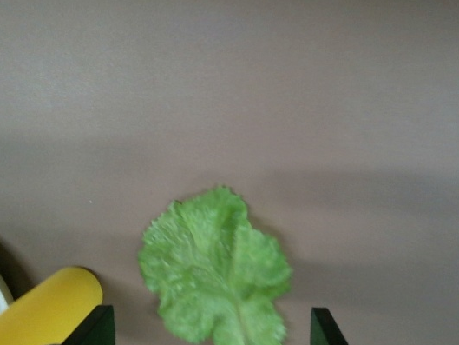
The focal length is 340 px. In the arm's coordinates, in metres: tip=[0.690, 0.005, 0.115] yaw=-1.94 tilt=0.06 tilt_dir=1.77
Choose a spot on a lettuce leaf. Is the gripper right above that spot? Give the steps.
Lettuce leaf: pixel (216, 277)
Where the gripper would land: (229, 244)
Offset right in the image ≈ -0.011 m
Offset up in the image ≈ -0.028 m
Image right, in the arm's axes = (cos(yaw), sin(yaw)) = (cos(-1.94), sin(-1.94)) = (-0.361, -0.933)
Image up, in the arm's axes = (-sin(yaw), cos(yaw)) = (0.933, -0.361)
Move = offset right × image right + offset up × image up = -0.011 × (-0.361, -0.933) + (-0.028) × (0.933, -0.361) = (-0.022, 0.020) m
Target = tip + move = (0.690, 0.005) + (-0.022, 0.020) = (0.668, 0.025) m
Length of the move = √((-0.022)² + 0.020²) = 0.030 m
Lined up (within 0.02 m)? 0.030 ≥ 0.02, so no
